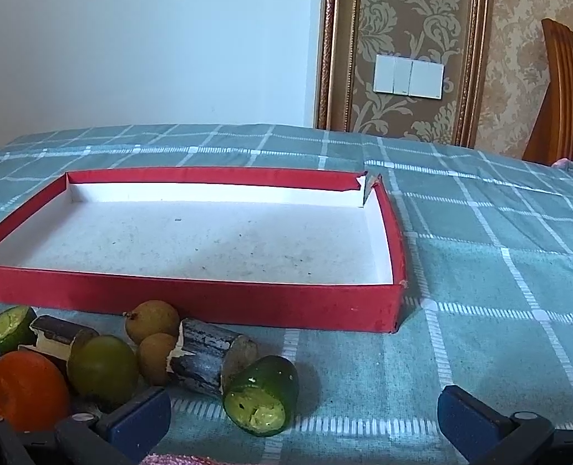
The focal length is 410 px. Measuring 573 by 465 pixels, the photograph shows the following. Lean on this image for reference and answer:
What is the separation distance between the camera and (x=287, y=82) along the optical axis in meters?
0.94

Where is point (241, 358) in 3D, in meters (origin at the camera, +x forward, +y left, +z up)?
(0.187, 0.021, -0.058)

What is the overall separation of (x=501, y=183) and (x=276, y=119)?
0.59m

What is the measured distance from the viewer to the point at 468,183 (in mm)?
497

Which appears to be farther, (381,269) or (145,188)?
(145,188)

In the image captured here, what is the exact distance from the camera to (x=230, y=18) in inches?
33.77

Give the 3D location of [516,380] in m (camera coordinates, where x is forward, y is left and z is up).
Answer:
(0.202, -0.133, -0.082)

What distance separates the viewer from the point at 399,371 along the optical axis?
21.0cm

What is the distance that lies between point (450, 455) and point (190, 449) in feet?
0.39

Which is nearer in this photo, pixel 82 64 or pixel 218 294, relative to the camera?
pixel 218 294

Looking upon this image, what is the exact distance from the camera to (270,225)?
0.36m

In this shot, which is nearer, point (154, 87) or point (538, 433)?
point (538, 433)

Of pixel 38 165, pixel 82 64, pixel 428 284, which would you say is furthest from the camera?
pixel 82 64

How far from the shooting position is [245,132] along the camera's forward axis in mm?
664

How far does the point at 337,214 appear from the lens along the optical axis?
37.8cm

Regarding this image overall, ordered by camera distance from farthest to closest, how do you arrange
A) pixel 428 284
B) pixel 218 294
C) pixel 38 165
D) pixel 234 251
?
pixel 38 165
pixel 234 251
pixel 428 284
pixel 218 294

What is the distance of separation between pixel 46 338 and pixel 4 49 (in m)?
0.98

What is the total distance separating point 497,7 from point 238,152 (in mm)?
842

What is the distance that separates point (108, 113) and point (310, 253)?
0.80 meters

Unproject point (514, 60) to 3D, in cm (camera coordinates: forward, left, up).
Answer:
(94.3, -60.6, 49.6)

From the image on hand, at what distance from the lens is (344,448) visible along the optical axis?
0.17 metres

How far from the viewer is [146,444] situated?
0.10 meters

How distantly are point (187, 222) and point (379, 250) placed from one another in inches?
6.53
